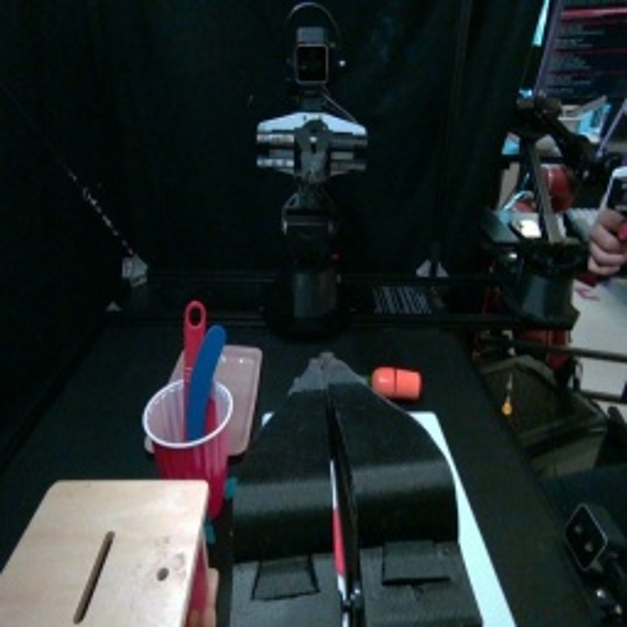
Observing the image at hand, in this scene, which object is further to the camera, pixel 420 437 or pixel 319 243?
pixel 319 243

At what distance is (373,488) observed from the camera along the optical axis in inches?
2.87

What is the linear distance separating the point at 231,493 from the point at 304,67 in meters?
0.555

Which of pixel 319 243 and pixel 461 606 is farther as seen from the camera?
pixel 319 243

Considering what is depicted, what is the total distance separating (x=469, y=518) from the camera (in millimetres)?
71

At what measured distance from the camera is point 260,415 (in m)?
0.558

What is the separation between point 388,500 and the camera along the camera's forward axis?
7.1 centimetres

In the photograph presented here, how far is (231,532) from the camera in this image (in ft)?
0.229

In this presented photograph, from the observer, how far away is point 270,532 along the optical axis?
2.76 inches

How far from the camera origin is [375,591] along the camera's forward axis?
0.068 meters

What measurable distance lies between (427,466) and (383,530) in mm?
13

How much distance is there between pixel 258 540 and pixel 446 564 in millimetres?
35

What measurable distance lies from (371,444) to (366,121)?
2.450 feet

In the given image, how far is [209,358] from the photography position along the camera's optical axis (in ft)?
1.406

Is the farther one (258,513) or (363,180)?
(363,180)

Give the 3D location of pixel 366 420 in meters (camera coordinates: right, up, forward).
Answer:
(0.012, -0.019, 0.095)

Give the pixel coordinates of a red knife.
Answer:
[189,331]

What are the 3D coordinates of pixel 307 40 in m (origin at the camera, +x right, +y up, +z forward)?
(-0.012, 0.291, 0.529)
